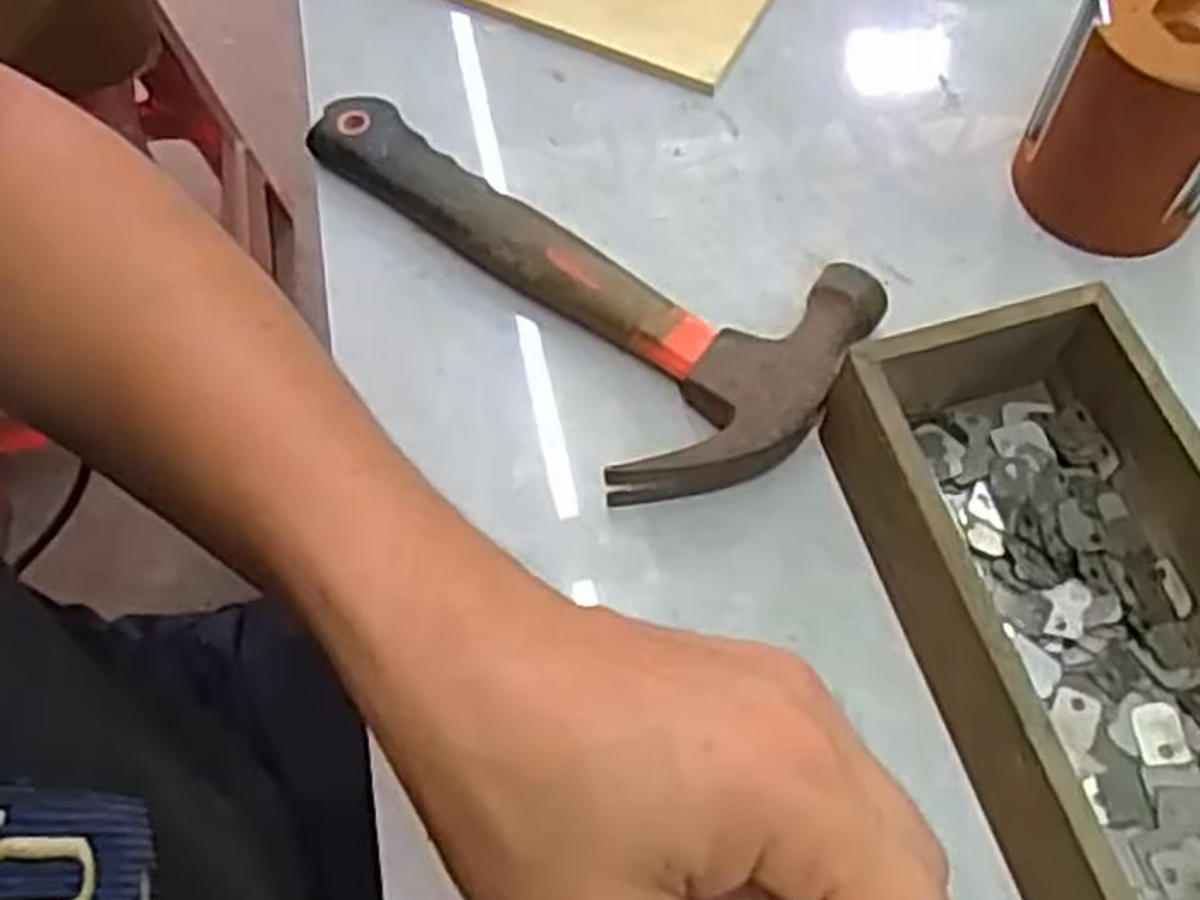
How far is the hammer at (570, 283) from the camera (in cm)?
46.9
